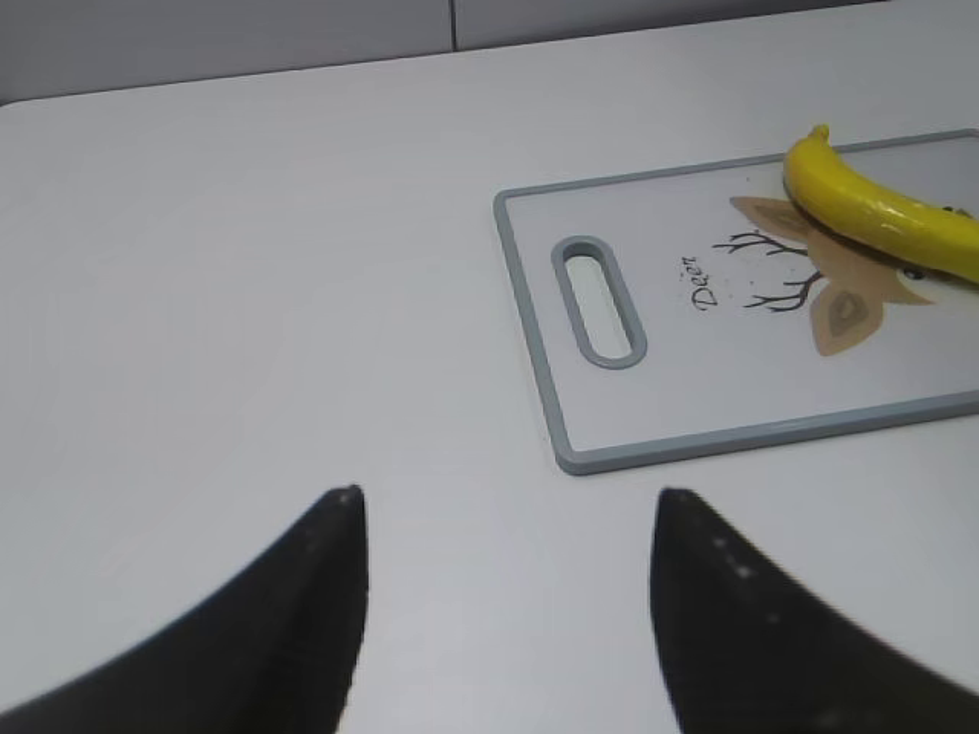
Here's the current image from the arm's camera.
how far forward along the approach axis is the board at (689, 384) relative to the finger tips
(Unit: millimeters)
Approx. 267 mm.
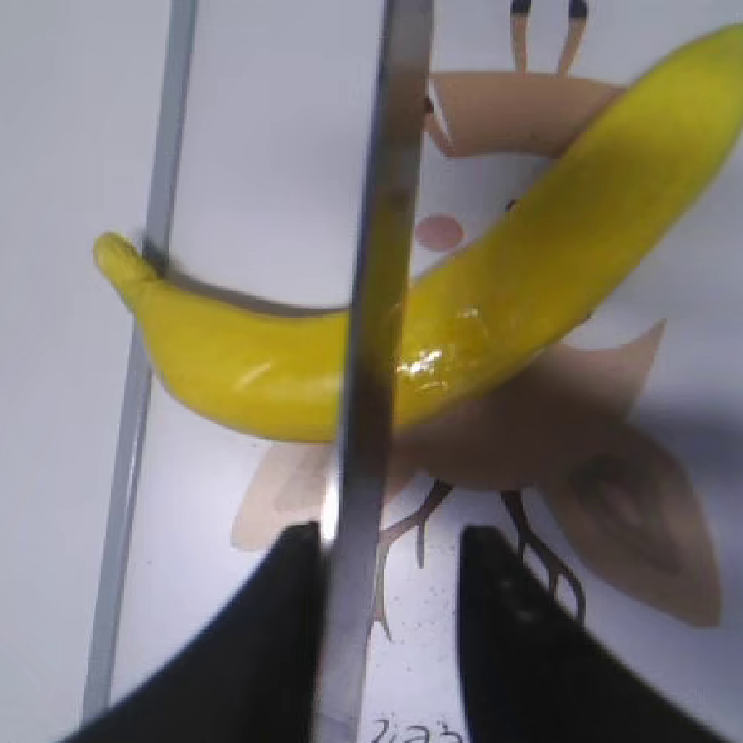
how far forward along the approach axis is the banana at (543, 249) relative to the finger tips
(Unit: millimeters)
Approx. 99 mm.
